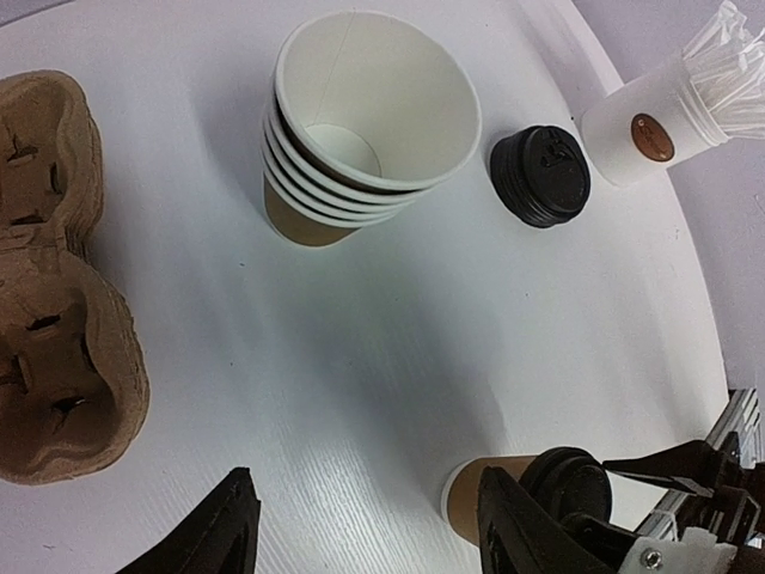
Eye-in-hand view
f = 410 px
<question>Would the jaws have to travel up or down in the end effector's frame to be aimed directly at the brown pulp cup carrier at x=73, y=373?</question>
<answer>Move the gripper down.</answer>
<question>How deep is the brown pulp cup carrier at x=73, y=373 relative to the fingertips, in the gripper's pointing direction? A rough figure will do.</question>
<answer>Something like 7 cm.</answer>
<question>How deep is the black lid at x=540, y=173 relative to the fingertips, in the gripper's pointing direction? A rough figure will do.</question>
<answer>Something like 26 cm.</answer>
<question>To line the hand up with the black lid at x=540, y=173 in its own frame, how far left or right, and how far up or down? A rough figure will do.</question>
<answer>Move the gripper 14 cm to the right and 3 cm up.</answer>
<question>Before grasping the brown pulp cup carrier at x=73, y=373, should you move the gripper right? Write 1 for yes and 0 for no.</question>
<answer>0</answer>
